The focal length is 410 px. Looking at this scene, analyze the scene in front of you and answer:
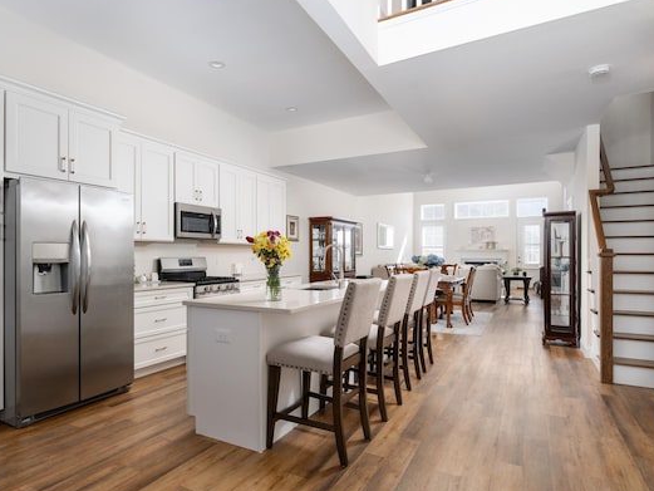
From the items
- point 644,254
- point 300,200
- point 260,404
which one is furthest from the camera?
point 300,200

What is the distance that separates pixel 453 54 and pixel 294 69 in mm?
1662

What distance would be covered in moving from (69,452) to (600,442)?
306 centimetres

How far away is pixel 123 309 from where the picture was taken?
319 cm

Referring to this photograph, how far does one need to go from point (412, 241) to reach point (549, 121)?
376 inches

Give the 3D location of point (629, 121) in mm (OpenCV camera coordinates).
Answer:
(3976, -1636, 5656)

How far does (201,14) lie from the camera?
3.08 metres

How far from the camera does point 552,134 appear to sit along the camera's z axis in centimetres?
489

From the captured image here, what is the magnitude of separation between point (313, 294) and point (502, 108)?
2.62m

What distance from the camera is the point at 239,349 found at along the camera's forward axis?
237 centimetres

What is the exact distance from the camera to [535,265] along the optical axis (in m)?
12.5

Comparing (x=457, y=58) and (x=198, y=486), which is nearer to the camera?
(x=198, y=486)

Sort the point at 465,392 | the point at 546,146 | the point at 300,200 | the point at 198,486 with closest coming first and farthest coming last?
the point at 198,486 → the point at 465,392 → the point at 546,146 → the point at 300,200

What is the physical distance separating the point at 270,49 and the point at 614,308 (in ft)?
13.1

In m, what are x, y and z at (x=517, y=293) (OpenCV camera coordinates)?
(5.15, 1.30, 11.42)

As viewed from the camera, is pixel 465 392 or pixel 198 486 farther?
pixel 465 392

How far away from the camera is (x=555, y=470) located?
2.15 meters

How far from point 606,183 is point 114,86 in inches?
211

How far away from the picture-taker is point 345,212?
8.66m

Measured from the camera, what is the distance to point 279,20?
3192 millimetres

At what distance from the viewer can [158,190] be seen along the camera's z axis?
4052 mm

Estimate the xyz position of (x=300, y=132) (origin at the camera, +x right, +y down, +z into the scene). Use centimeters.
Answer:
(-39, -162, 593)

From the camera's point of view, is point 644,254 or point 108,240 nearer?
point 108,240
